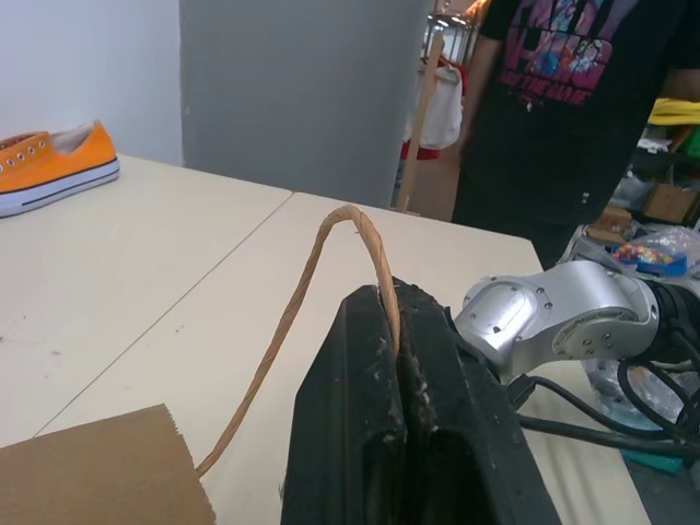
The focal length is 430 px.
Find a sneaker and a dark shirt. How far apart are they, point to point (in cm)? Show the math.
Sneaker: pixel (45, 168), depth ≈ 51.3 cm
Dark shirt: pixel (582, 68), depth ≈ 83.2 cm
Offset in the image plane ≈ 85.9 cm
Depth offset = 83.2 - 51.3 = 31.9 cm
Distance = √(offset in the image plane² + depth offset²) = √(85.9² + 31.9²) = 91.6 cm
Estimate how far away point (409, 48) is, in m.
0.93
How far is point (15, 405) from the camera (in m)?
0.27
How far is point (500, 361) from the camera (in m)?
0.26
